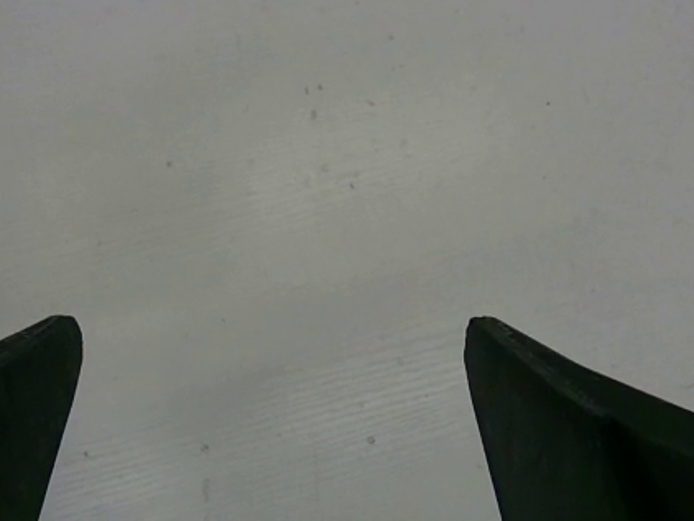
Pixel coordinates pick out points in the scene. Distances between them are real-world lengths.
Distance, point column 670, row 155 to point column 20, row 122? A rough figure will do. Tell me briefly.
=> The distance is about 15 inches.
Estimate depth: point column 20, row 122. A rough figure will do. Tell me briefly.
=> The depth is 13 inches.
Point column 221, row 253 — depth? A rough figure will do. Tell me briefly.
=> Depth: 14 inches.
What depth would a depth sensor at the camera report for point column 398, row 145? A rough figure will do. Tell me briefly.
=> It's about 15 inches away.
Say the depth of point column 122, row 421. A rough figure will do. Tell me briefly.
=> 13 inches.
